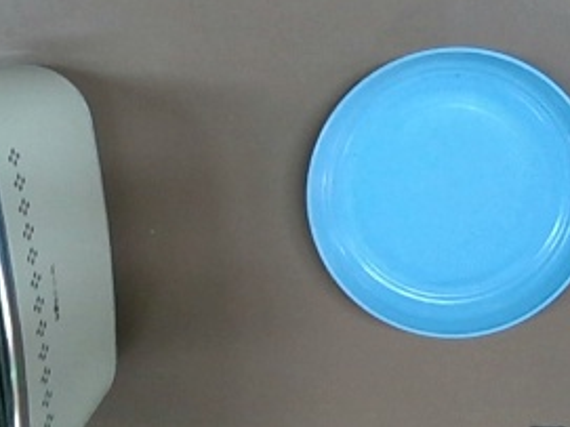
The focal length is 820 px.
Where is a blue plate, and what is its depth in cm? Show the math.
Position in the image: (455, 171)
Edges: (455, 49), (455, 337)
Size in pixels = 337 − 49 = 288 px
Physical size ≈ 19.9 cm
Distance = focal length × physical size ÷ size in pixels = 820 × 19.9 ÷ 288 = 56.7 cm
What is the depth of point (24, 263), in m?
0.417
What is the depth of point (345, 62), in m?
0.559
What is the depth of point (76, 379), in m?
0.480
